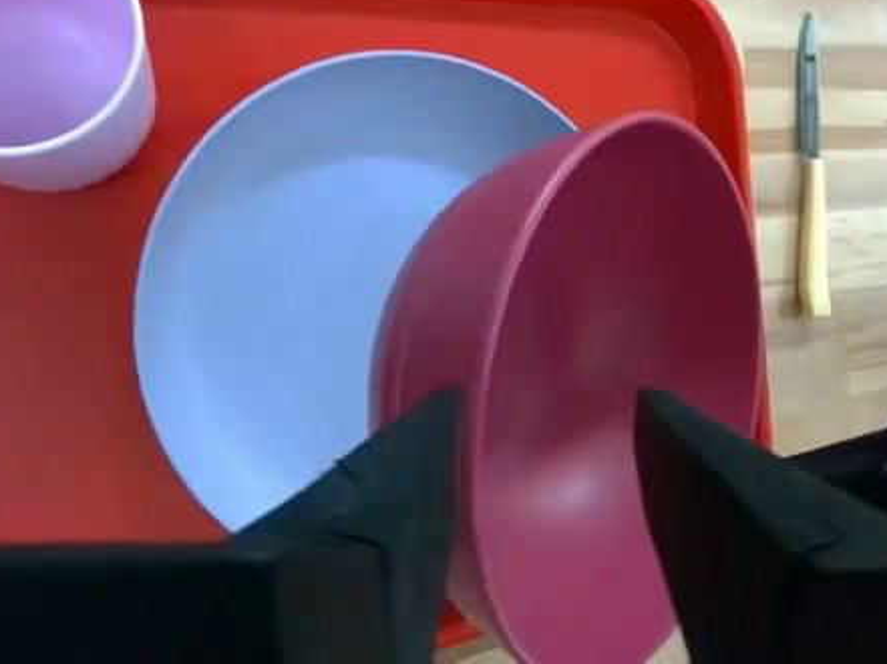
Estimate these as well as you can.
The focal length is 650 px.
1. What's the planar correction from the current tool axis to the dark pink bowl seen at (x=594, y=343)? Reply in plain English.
In the gripper's frame, pointing the fingers straight at the dark pink bowl seen at (x=594, y=343) calls for a shift of 0.020 m to the right and 0.026 m down.
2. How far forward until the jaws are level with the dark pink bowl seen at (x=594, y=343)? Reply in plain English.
The approach-axis offset between the TCP and the dark pink bowl seen at (x=594, y=343) is 0.094 m.
